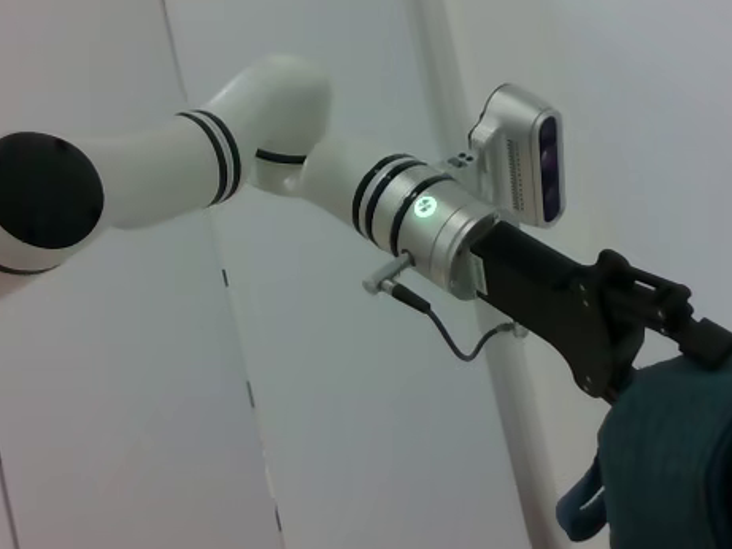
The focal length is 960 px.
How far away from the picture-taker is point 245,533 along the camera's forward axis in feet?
4.680

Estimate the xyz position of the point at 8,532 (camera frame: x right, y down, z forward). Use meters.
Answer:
(-0.514, 0.372, 1.411)

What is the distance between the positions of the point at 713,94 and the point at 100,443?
1006 mm

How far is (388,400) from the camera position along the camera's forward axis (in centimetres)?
142.8

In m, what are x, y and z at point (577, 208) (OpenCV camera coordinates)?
(0.241, -0.075, 1.094)

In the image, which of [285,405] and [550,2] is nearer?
[550,2]

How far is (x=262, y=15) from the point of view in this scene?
56.59 inches

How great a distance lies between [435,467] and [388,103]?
54.5 cm

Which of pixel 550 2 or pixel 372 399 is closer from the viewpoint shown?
pixel 550 2

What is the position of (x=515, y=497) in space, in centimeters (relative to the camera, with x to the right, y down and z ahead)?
(22.0, 32.9, 141.8)

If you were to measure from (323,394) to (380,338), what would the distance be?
119 mm

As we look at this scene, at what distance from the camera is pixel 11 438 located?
142.4cm

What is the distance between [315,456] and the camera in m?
1.430

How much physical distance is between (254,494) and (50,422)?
31.7cm

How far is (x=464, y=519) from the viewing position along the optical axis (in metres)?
1.415

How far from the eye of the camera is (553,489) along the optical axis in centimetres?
139.8

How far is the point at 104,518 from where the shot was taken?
4.661 ft

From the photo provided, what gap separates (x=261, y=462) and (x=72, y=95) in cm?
61.0

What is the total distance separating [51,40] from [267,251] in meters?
0.443

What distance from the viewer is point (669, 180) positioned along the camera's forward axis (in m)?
0.906

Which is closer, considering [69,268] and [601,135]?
[601,135]
